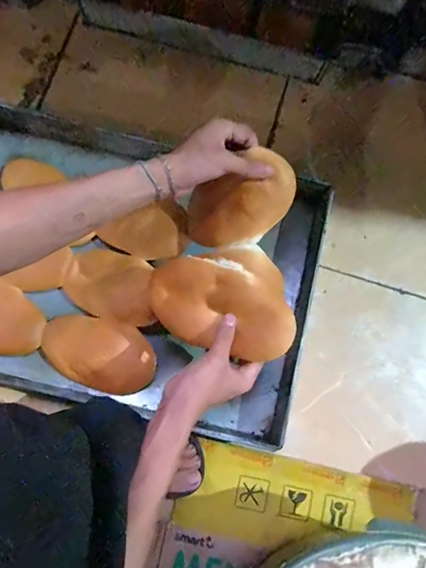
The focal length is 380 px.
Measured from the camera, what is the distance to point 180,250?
1.806ft

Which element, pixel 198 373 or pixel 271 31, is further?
pixel 271 31

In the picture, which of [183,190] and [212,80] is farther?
[212,80]

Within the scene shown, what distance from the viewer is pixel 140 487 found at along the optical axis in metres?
0.37

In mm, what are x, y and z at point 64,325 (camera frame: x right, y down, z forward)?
(-236, 67, 586)

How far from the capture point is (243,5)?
62.5 cm

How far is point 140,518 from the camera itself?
35.3cm

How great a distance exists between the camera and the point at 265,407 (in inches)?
22.98

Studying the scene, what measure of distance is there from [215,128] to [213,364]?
0.28 meters

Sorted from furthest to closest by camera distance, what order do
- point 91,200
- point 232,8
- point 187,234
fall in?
1. point 232,8
2. point 187,234
3. point 91,200

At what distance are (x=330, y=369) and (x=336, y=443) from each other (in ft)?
0.39

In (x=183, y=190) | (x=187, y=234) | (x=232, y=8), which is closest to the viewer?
(x=183, y=190)

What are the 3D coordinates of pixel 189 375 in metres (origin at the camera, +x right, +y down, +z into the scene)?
(-0.028, 0.107, 0.433)

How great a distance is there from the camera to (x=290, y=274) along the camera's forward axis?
2.109ft

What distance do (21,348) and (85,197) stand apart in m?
0.31

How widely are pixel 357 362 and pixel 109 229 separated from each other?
0.46 metres

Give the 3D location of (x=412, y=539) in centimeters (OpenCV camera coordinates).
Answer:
(21.1, 27.1, 39.3)

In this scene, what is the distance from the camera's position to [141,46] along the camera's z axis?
67.3 cm

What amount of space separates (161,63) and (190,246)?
0.37 m

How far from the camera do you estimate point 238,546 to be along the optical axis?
0.53m

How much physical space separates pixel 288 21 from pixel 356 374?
0.58 m

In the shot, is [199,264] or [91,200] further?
[199,264]

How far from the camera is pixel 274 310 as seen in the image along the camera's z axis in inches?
18.00
